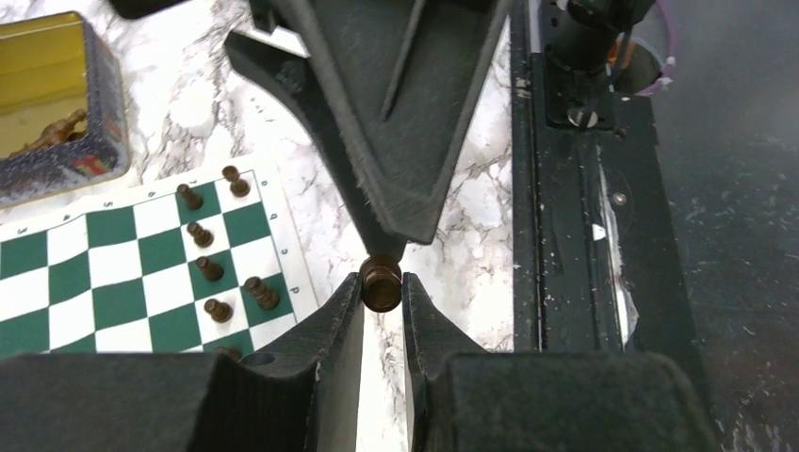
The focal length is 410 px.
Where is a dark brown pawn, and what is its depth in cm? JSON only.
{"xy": [239, 187], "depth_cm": 37.3}
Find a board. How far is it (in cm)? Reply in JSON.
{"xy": [106, 291], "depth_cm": 33.3}
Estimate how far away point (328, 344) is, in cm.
8.4
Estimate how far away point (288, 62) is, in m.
0.173
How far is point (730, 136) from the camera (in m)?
0.422
